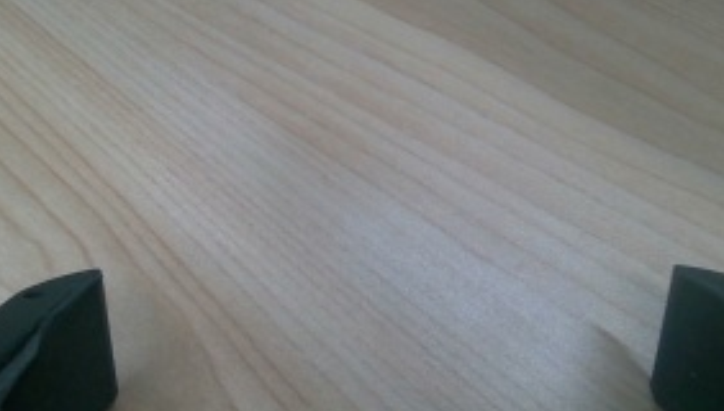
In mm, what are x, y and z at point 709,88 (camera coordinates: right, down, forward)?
(102, -34, 172)

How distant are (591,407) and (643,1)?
136 millimetres

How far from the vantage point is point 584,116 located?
0.538ft

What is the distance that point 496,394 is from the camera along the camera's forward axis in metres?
0.121

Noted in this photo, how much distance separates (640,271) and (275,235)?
9.0 centimetres

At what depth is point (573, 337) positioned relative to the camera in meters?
0.129

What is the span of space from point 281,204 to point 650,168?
10.0cm

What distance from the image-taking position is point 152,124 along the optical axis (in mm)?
154

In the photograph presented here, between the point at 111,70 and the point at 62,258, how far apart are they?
0.062 meters

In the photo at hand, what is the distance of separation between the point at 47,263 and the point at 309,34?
10.0 cm

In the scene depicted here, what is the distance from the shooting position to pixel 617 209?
148 mm

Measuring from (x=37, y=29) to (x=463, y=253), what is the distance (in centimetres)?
14.6

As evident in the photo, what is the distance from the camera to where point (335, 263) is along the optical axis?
0.136 m

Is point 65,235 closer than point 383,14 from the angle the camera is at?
Yes

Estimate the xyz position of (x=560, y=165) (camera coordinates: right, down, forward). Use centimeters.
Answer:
(5.3, -1.0, 15.5)

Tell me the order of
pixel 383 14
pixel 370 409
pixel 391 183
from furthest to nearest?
pixel 383 14 > pixel 391 183 > pixel 370 409

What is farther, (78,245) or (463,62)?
(463,62)

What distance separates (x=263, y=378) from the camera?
0.393ft

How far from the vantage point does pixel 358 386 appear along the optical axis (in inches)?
4.74

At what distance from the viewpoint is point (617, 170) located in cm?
15.5

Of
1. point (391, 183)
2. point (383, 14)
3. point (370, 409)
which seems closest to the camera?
point (370, 409)

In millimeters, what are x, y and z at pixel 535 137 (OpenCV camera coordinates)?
(48, -19, 159)

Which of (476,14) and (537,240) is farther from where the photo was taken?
(476,14)
